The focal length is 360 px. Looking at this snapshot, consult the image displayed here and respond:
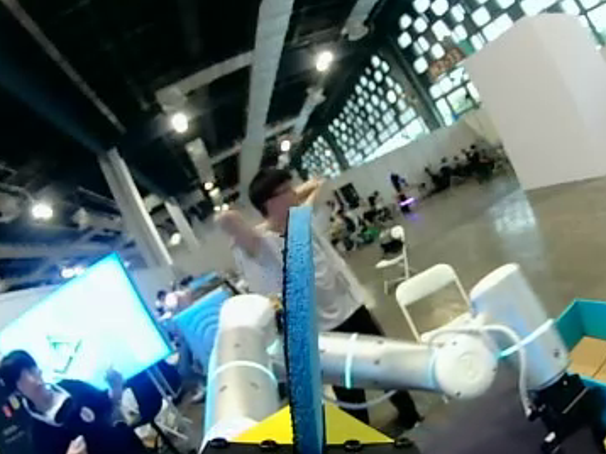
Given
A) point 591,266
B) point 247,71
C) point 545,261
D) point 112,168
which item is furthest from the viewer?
point 247,71

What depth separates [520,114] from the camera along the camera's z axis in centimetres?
515.2

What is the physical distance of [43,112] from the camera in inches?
157.85

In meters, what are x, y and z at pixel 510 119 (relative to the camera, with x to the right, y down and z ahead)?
(3.655, -2.047, 5.425)

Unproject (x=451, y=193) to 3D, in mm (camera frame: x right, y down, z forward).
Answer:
(3287, -805, 7481)

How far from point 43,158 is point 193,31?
11.072 ft

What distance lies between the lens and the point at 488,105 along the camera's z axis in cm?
571.3

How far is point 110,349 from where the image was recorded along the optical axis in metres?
1.710

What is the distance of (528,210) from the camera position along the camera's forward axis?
4.676m

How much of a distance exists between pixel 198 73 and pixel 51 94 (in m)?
2.704

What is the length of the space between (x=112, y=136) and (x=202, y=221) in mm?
2774

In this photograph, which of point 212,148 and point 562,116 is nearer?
point 562,116

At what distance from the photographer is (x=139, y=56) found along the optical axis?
4.836m

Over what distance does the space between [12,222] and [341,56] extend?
7.666 meters

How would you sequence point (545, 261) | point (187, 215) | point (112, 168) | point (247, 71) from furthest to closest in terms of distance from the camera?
point (187, 215) → point (247, 71) → point (112, 168) → point (545, 261)

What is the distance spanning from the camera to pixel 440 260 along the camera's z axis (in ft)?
15.798

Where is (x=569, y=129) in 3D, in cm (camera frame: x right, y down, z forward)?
(416.3, -171.3, 435.5)

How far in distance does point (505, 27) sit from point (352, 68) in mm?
3660

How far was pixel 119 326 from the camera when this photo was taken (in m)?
1.741

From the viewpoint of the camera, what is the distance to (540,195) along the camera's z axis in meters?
5.002

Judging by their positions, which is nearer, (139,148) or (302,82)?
(139,148)

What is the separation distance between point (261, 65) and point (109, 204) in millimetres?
4218

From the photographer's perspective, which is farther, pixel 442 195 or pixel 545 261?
pixel 442 195
